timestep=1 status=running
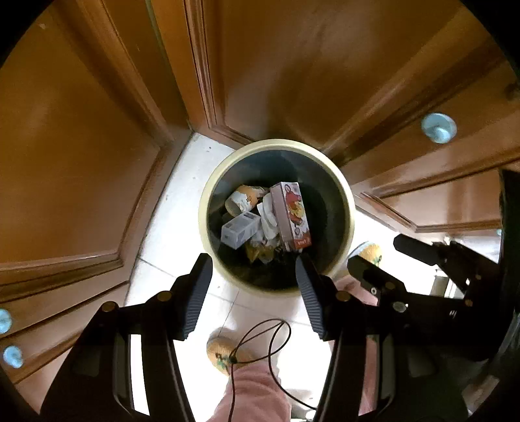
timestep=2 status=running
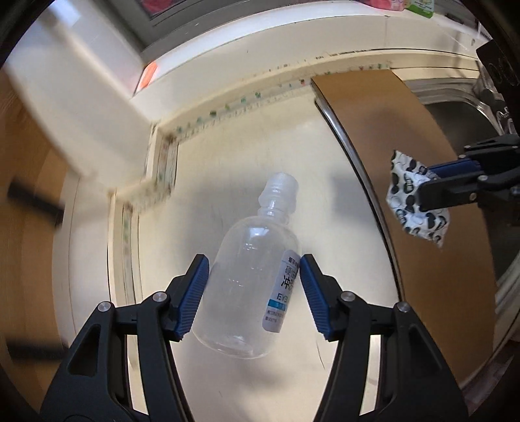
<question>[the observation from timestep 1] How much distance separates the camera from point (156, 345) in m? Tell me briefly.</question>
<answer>0.04 metres, roughly.</answer>
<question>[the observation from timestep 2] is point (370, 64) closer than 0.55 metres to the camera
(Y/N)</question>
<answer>Y</answer>
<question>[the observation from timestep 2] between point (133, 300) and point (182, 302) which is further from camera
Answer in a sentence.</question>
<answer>I think point (133, 300).</answer>
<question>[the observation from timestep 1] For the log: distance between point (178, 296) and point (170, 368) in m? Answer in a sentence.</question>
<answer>My estimate is 0.03 metres.</answer>
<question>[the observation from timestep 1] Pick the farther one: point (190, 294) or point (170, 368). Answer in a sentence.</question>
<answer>The farther one is point (190, 294).</answer>
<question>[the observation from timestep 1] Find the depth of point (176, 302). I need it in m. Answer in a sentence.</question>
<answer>Point (176, 302) sits about 0.07 metres away.</answer>
